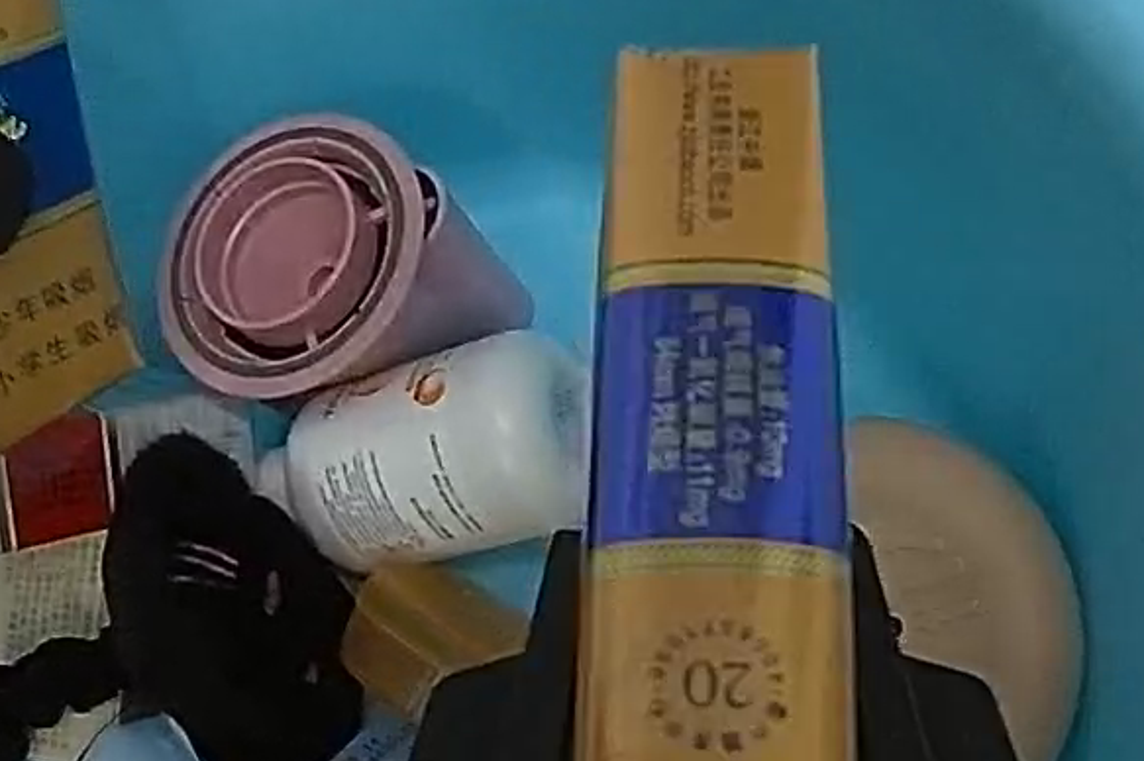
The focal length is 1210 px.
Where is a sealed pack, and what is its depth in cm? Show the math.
Position in the image: (715, 436)
Endpoints: (587, 514), (848, 508)
Apparent size = √((848 - 587)² + (514 - 508)²) = 261 px
Real size ≈ 2.0 cm
Distance from the camera = focal length × real size / apparent size = 1210 × 2.0 / 261 = 9.3 cm
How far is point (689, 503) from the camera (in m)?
0.089
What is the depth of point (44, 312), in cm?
17.0
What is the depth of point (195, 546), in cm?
19.4
